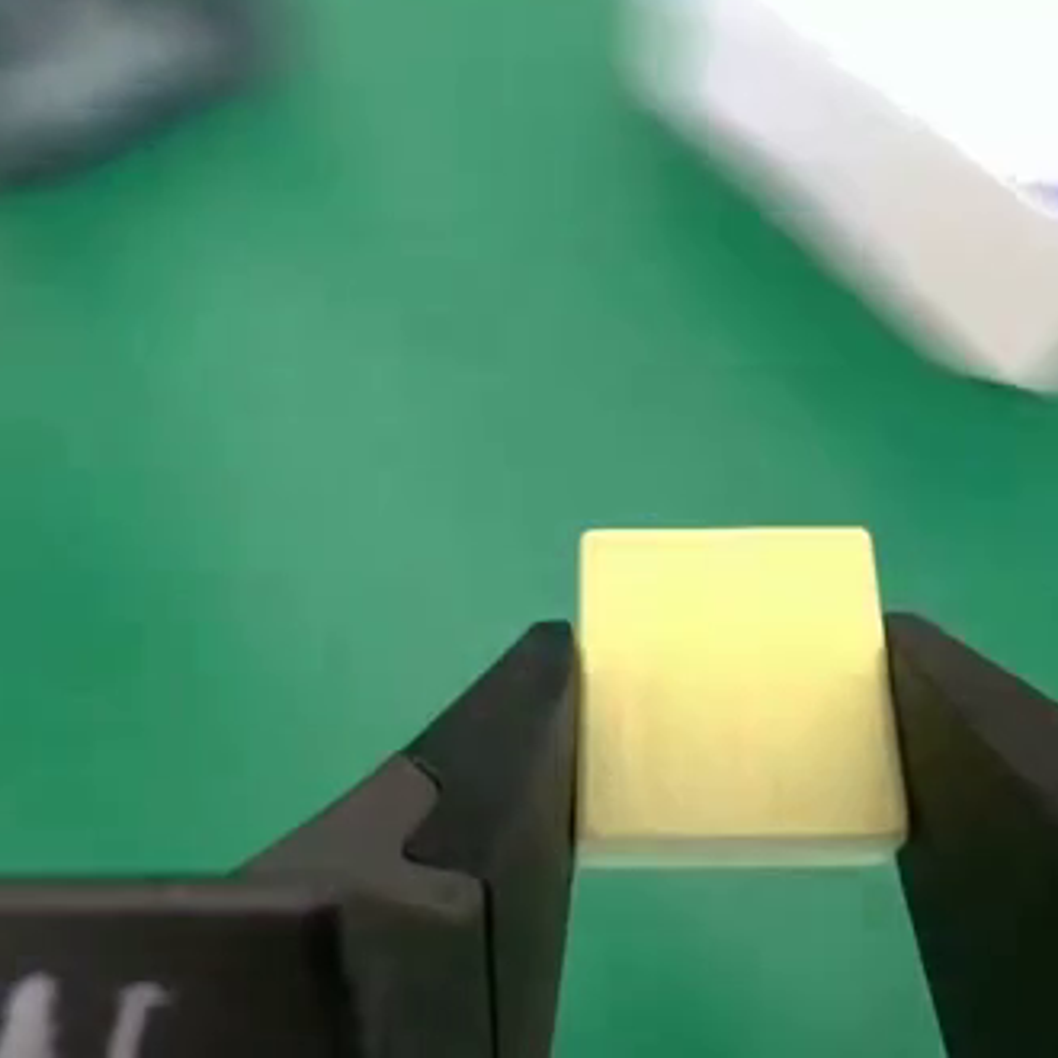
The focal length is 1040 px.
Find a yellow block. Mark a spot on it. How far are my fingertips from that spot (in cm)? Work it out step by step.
Where the fingertips would meet: pixel (711, 664), depth ≈ 10.9 cm
Yellow block: pixel (738, 742), depth ≈ 9.1 cm
Ahead = object depth − fingertip depth = 9.1 − 10.9 = -1.8 cm
Right of the fingertips ≈ 0.1 cm
Down from the fingertips ≈ 0.4 cm
Distance = √(ahead² + right² + down²) = √((-1.8)² + 0.1² + 0.4²) = 1.8 cm
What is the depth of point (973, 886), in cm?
7.7
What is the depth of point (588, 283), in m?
0.321
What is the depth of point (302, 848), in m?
0.061
